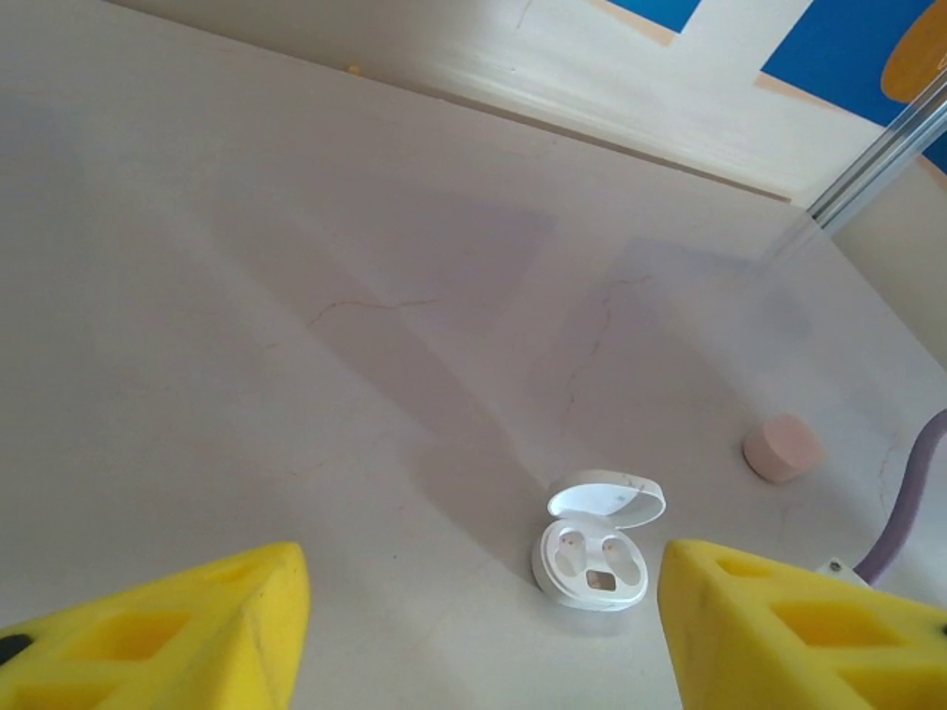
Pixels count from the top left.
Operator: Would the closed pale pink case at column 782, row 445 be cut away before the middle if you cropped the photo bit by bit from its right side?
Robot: yes
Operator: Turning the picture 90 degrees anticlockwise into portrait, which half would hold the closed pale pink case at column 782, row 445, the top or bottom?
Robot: top
